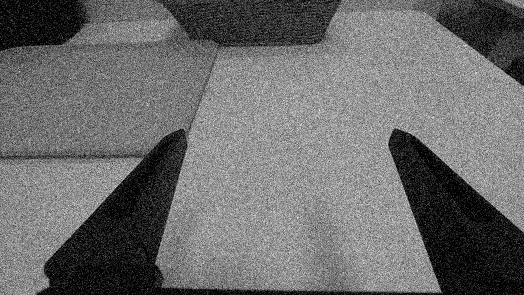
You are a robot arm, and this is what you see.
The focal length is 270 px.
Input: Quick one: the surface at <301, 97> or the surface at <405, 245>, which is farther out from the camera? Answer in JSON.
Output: {"estimate": "surface at <301, 97>"}
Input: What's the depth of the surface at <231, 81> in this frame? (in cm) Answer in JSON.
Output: {"estimate_cm": 36.8}
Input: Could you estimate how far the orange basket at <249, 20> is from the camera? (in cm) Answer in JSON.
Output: {"estimate_cm": 40.9}
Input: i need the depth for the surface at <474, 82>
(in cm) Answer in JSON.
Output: {"estimate_cm": 33.7}
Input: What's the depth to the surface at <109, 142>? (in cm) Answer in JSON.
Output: {"estimate_cm": 28.5}
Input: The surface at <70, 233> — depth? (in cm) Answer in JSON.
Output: {"estimate_cm": 20.8}
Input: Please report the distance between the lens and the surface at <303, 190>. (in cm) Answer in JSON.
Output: {"estimate_cm": 22.7}
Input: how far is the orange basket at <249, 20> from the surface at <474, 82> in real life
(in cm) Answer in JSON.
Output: {"estimate_cm": 32.1}
